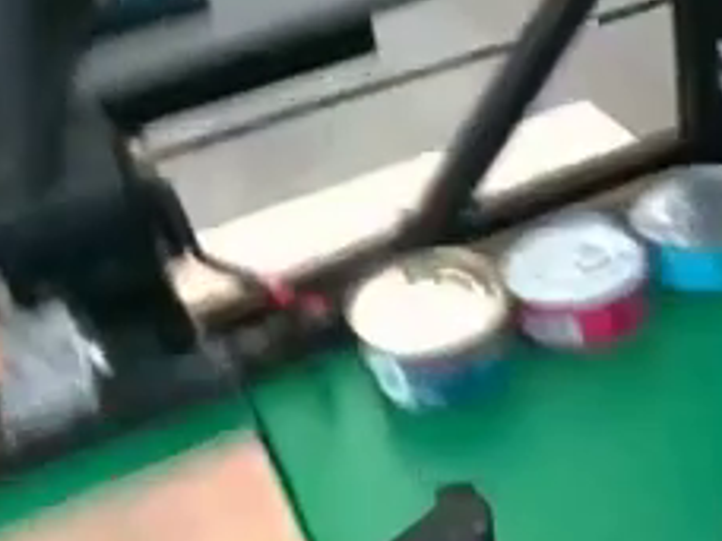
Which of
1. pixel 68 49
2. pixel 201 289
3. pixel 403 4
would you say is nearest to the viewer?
pixel 68 49

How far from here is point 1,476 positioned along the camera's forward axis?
1.869 ft

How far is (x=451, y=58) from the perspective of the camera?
279.5cm

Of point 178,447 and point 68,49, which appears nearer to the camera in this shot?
point 68,49

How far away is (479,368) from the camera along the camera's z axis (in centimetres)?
53.1

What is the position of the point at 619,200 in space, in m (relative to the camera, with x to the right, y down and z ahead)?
(0.164, -0.044, 0.638)

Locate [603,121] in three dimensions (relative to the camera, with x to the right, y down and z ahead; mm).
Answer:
(173, -105, 719)

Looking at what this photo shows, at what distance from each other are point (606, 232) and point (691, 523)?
199 mm

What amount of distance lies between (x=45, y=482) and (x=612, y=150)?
15.63 inches

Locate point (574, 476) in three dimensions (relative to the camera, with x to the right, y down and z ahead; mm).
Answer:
(102, 98, 476)

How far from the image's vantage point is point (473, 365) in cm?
52.7

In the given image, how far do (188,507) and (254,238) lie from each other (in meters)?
0.384

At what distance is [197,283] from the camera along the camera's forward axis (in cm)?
65.6

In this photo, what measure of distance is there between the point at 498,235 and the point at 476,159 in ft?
0.255

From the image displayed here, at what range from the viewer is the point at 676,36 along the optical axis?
1.914ft

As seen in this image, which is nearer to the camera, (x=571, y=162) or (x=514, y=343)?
(x=514, y=343)

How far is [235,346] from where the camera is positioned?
595mm

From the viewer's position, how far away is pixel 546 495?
47.1 centimetres

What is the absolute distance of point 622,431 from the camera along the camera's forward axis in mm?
491

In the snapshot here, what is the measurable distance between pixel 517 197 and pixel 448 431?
189 mm

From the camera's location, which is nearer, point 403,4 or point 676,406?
point 676,406

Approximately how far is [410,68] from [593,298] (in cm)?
230.2

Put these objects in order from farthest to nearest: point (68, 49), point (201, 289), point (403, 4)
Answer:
point (403, 4) → point (201, 289) → point (68, 49)
